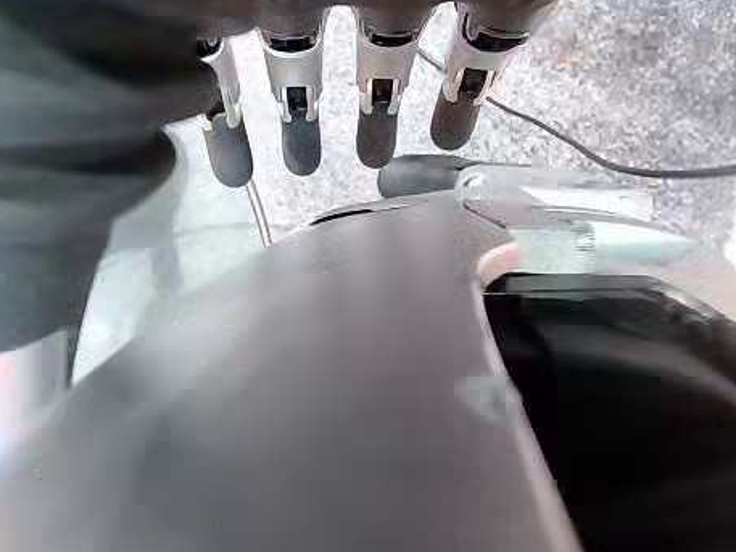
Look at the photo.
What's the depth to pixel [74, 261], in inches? Somewhere near 2 in.
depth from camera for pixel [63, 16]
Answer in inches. About 3 in.
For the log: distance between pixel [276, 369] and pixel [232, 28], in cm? I get 4 cm.
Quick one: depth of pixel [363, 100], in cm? 16 cm.
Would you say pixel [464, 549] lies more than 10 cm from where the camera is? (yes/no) no
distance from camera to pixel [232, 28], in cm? Estimated at 7 cm.
